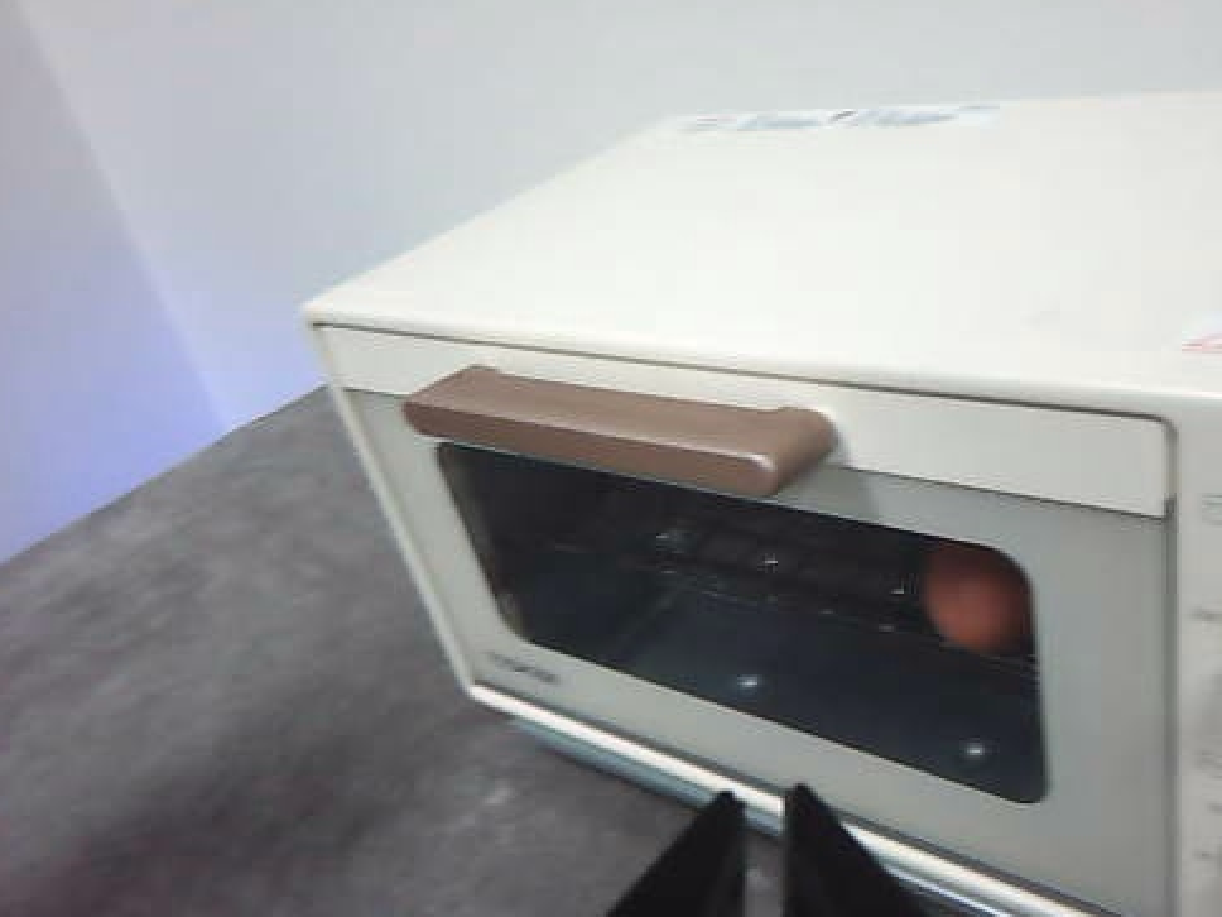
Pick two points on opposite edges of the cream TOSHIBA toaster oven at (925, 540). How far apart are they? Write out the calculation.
Physical size ~ 28.1 cm
Edges: (925, 107), (925, 890)
Size in the image = 890 - 107 = 783 px
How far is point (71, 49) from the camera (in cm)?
94.0
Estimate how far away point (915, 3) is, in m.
0.588
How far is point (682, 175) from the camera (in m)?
0.423
